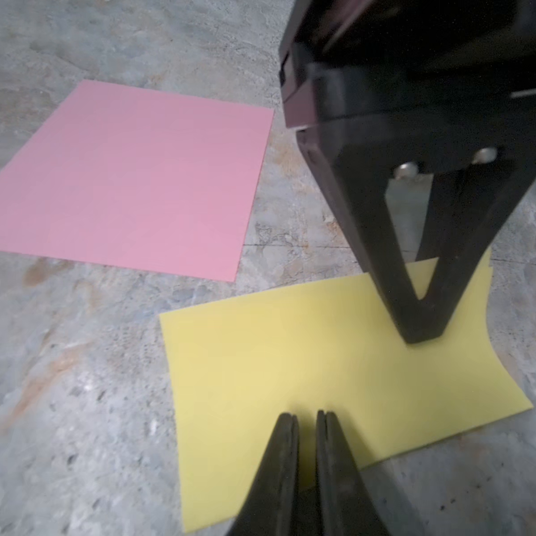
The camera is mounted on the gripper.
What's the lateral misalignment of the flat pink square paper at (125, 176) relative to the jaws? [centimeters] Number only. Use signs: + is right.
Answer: -9.0
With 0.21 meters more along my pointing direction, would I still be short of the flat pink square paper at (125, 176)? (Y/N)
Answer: N
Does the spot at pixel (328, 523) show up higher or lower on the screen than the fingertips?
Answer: lower
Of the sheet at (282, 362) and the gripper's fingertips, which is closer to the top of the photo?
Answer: the sheet at (282, 362)
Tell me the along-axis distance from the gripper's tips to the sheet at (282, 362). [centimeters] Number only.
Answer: 1.9
